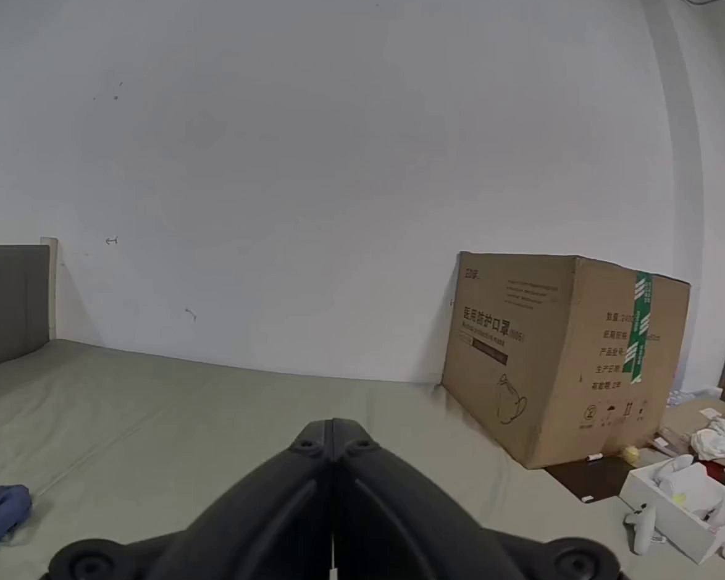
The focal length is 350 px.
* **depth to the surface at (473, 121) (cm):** 118.6
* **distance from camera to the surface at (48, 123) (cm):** 89.4
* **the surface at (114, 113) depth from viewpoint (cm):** 95.5
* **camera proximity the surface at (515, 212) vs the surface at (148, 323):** surface at (148, 323)
